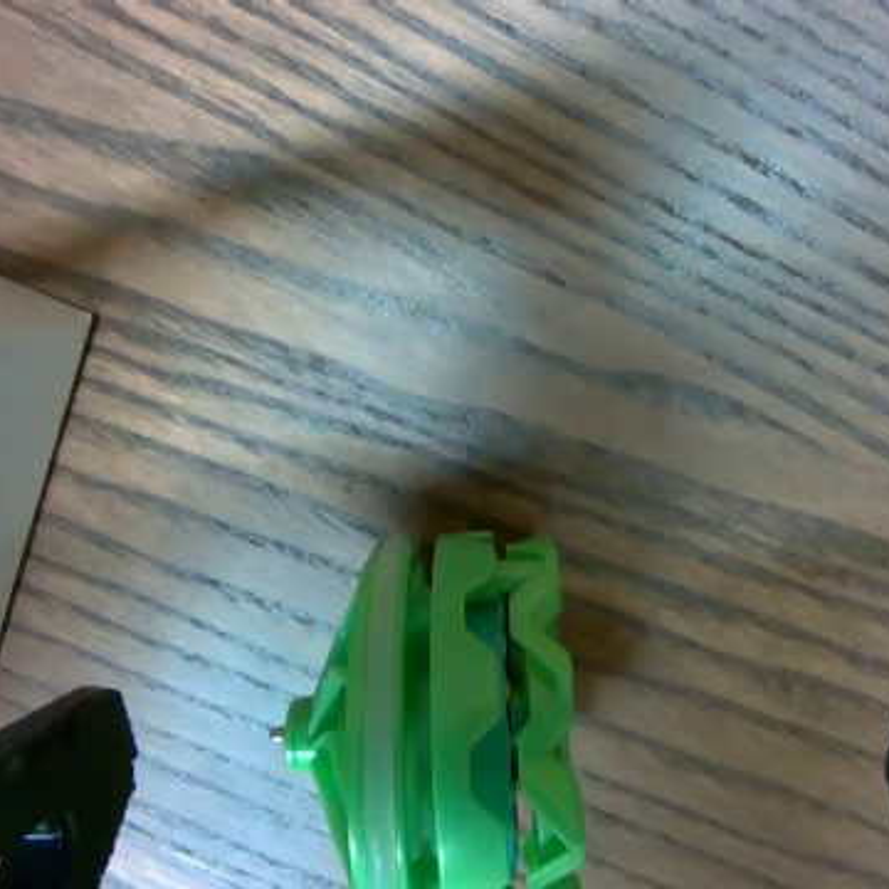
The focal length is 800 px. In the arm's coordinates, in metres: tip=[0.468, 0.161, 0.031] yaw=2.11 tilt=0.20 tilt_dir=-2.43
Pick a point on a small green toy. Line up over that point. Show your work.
Small green toy: at (433, 724)
Where the gripper would land: (497, 735)
Error right in the image ≈ -0.007 m
Error up in the image ≈ 0.009 m
Image right, in the arm's axes = (cos(yaw), sin(yaw)) = (cos(2.11), sin(2.11)) = (-0.513, 0.858)
Image up, in the arm's axes = (-sin(yaw), cos(yaw)) = (-0.858, -0.513)
Move = error right · image right + error up · image up = -0.007 · (-0.513, 0.858) + 0.009 · (-0.858, -0.513) = (-0.004, -0.011) m
New position = tip + move = (0.468, 0.161) + (-0.004, -0.011) = (0.464, 0.150) m
Length of the move = √((-0.004)² + (-0.011)²) = 0.012 m
Already lined up (within 0.02 m)? 0.012 < 0.02, so yes
